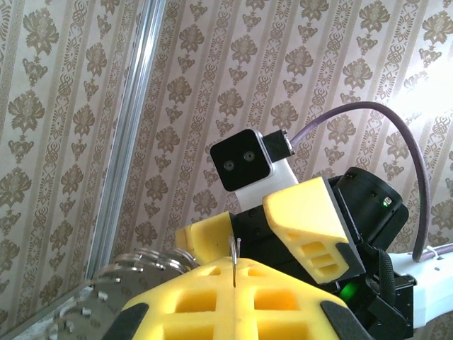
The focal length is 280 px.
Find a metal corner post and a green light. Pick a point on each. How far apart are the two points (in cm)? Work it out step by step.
Metal corner post: at (145, 49), depth ≈ 71.2 cm
Green light: at (350, 290), depth ≈ 24.8 cm
Gap in the image plane ≈ 53.5 cm
Depth gap = 71.2 − 24.8 = 46.4 cm
Straight-line distance = √(gap in the image plane² + depth gap²) = √(53.5² + 46.4²) = 70.8 cm
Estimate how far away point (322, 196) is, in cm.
12.7
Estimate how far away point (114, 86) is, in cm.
67.5
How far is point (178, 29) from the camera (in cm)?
71.6
